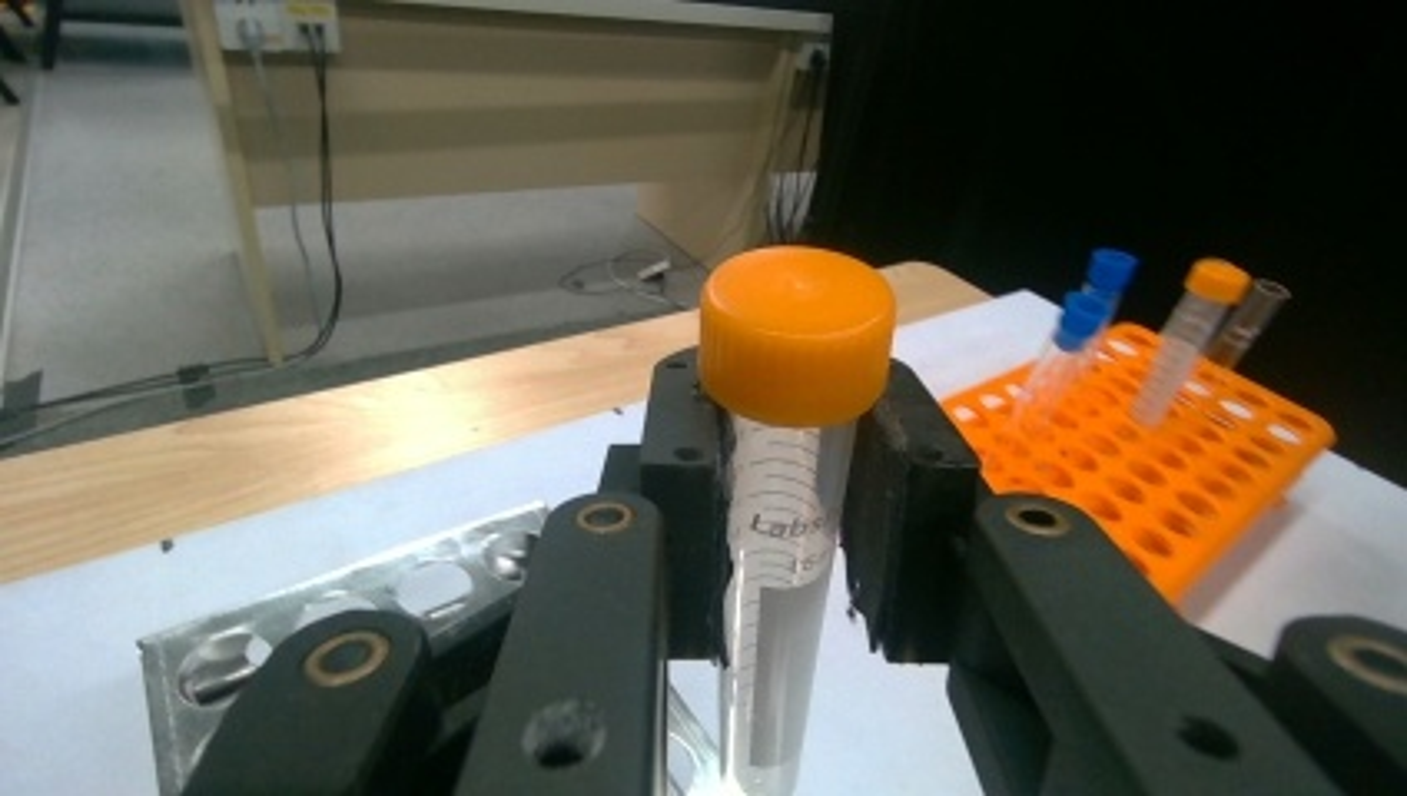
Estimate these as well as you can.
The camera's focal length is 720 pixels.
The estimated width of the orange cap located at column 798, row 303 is 2 cm.
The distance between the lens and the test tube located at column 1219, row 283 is 31 cm.
